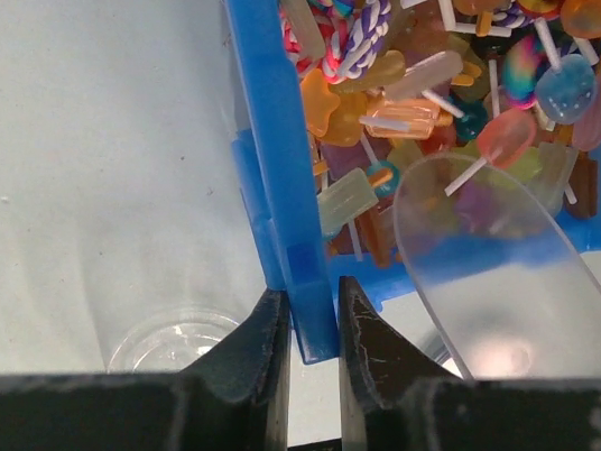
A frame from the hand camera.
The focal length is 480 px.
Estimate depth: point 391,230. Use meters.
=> 0.201
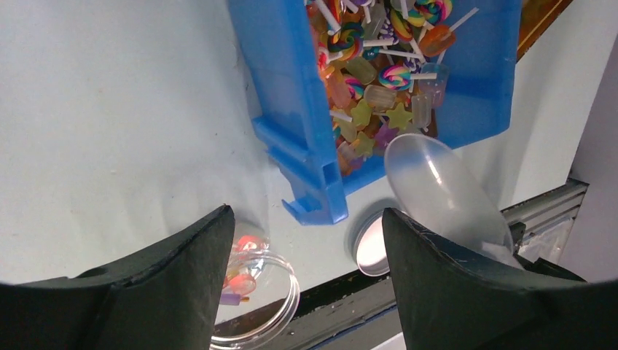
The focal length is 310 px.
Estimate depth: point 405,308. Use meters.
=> 0.113
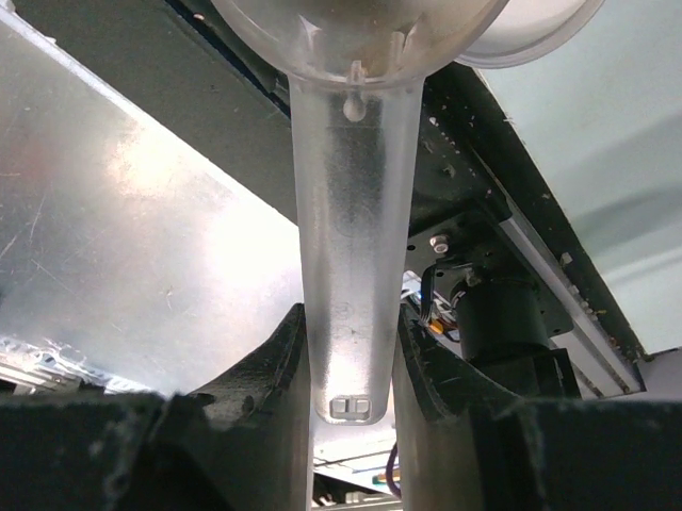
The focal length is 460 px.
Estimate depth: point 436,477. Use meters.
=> 0.060
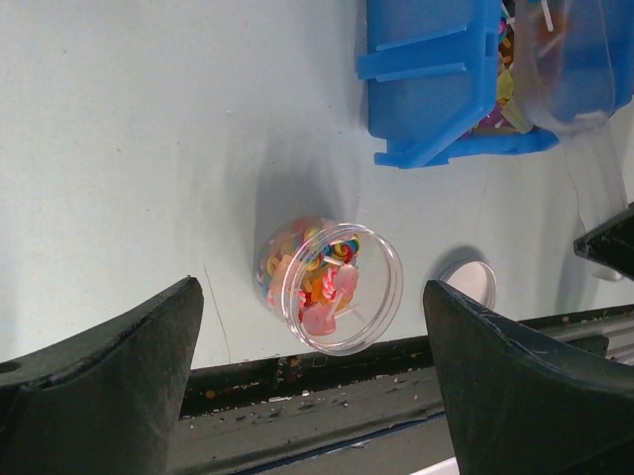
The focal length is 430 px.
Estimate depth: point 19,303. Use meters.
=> 0.229
